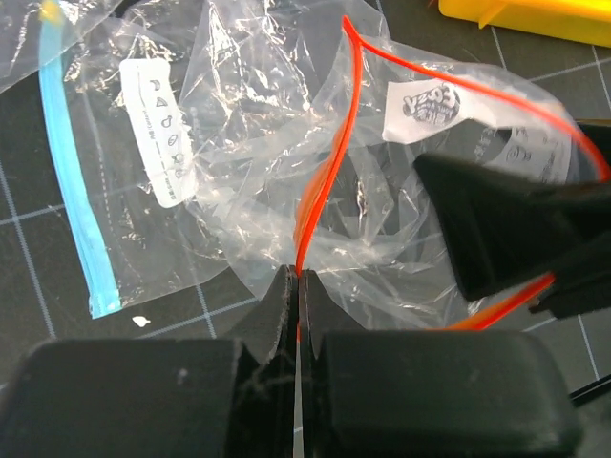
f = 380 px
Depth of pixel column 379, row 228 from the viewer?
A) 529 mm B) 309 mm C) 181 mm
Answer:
B
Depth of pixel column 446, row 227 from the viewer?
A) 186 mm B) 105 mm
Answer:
A
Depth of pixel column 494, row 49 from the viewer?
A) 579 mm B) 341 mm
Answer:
B
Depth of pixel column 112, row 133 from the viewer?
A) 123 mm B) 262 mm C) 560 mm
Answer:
B
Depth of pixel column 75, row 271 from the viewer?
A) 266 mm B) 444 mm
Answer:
A
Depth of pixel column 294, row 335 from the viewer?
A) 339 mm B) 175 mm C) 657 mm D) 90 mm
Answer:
D
